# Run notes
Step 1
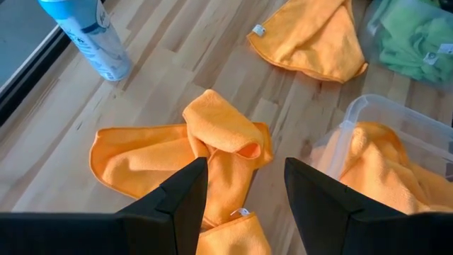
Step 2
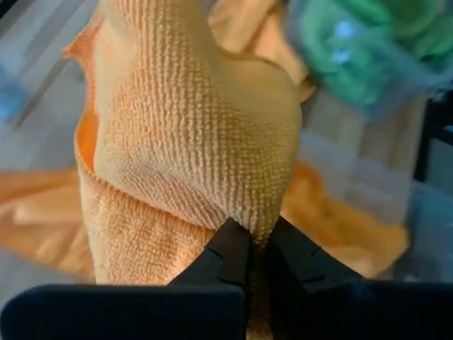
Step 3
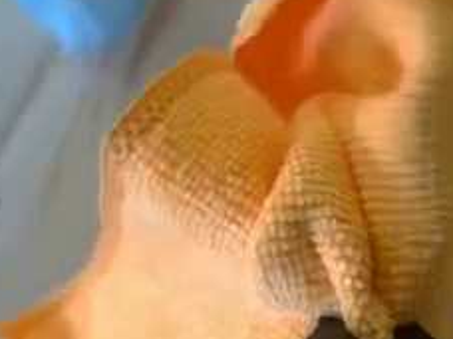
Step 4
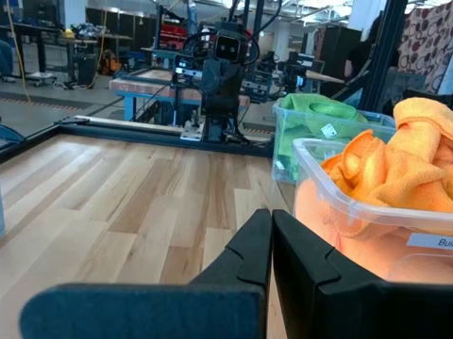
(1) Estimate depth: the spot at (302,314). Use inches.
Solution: 2.7
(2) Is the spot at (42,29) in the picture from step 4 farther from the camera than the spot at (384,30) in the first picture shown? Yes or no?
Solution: yes
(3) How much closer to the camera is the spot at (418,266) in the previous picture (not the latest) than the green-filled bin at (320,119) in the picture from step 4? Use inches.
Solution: 17.7
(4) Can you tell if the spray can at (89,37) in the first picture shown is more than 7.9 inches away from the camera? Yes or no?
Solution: yes
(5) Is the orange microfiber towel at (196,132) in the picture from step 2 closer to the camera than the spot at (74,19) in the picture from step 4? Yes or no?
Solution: yes
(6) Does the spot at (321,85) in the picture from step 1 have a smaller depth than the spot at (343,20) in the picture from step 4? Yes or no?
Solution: yes
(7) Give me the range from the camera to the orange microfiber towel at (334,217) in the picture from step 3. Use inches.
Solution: 4.1
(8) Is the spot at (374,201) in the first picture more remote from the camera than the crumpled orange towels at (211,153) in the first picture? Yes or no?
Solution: no
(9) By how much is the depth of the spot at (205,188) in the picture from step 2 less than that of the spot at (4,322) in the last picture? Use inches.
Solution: 6.7
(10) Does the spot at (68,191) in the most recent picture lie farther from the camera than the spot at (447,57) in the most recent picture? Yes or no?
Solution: no
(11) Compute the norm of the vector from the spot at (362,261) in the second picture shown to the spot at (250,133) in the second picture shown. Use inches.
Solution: 9.7
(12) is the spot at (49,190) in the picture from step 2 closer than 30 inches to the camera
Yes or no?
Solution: yes
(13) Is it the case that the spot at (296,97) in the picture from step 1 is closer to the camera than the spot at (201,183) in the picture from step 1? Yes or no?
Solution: no
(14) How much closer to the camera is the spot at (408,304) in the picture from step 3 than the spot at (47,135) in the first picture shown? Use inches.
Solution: 10.7
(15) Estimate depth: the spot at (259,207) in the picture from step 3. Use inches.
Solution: 4.6
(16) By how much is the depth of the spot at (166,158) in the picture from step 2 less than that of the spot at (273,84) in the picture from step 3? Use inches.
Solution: 1.5
